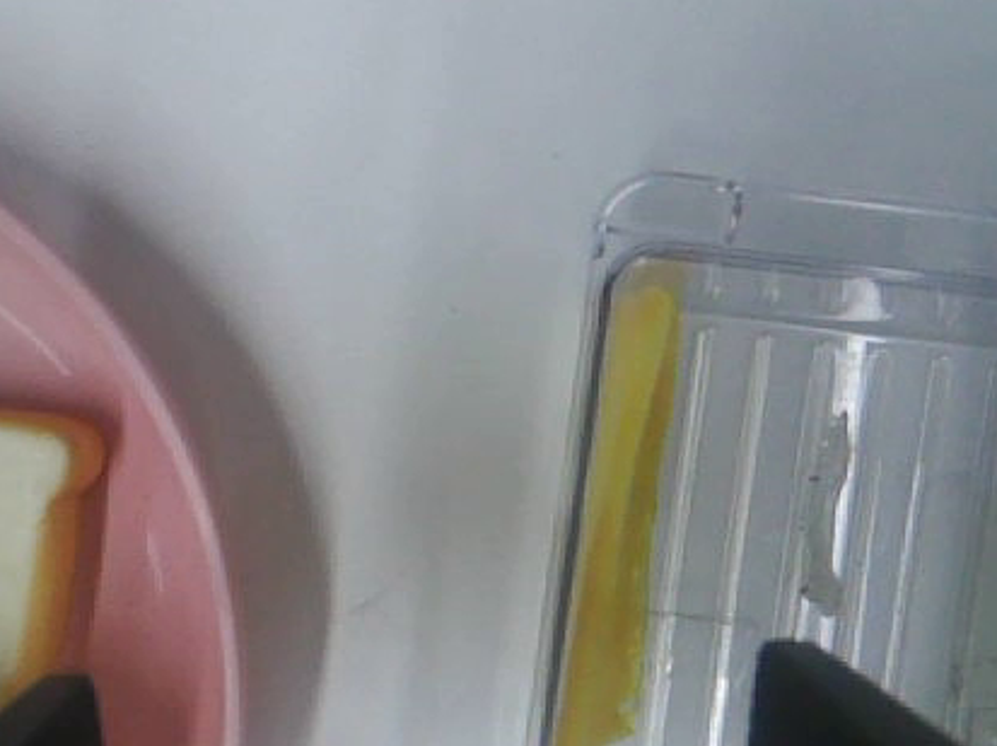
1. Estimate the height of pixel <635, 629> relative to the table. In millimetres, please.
0
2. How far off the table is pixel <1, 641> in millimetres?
25
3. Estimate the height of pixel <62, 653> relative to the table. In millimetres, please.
15
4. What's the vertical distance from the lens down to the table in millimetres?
233
